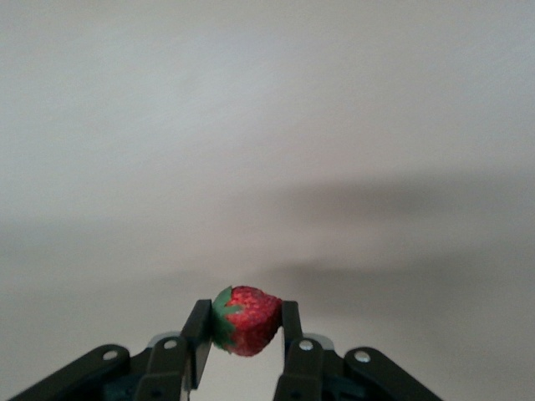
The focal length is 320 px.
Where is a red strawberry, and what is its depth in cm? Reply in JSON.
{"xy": [246, 313], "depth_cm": 14.4}
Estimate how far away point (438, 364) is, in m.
0.236
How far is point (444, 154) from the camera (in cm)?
21.0
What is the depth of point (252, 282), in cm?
23.8
